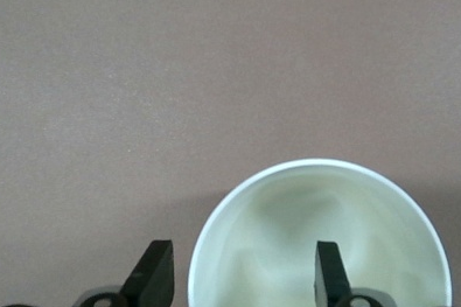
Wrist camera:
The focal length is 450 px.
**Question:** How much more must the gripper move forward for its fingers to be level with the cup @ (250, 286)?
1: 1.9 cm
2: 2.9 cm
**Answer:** 2

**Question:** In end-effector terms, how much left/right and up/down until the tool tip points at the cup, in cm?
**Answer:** 0.1 cm right / 1.7 cm down

